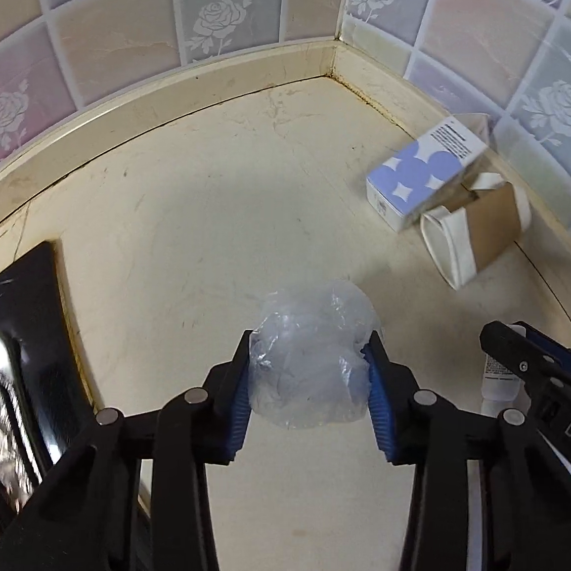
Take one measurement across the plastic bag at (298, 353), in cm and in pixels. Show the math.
True size ≈ 3.8 cm
Endpoints: (249, 353), (360, 353)
Apparent size = 360 - 249 = 111 px
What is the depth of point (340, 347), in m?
0.100
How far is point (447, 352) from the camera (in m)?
0.167
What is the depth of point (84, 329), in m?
0.150
